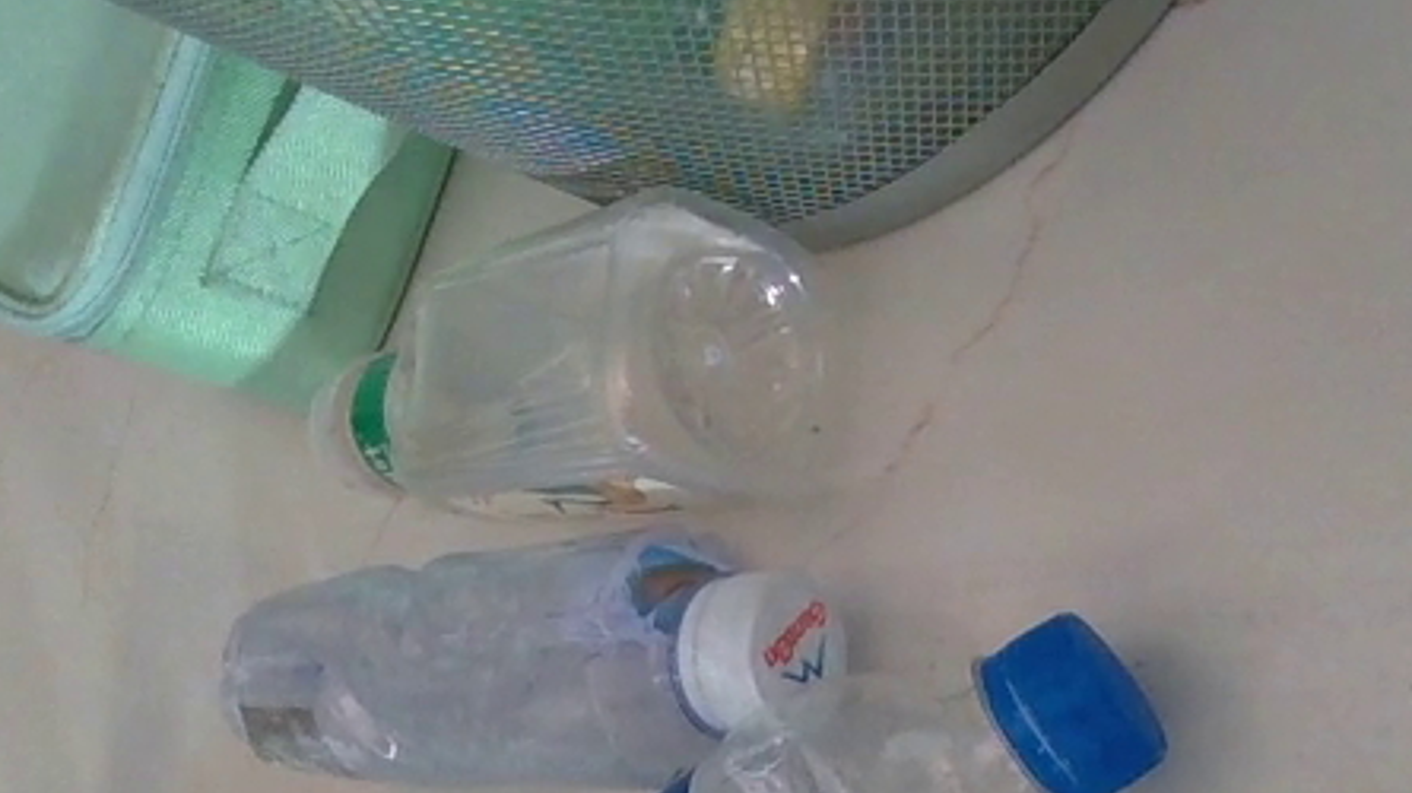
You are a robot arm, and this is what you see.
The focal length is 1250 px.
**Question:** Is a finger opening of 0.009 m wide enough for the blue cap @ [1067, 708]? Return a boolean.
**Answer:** False

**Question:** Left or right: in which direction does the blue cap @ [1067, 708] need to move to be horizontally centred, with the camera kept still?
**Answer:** Left.

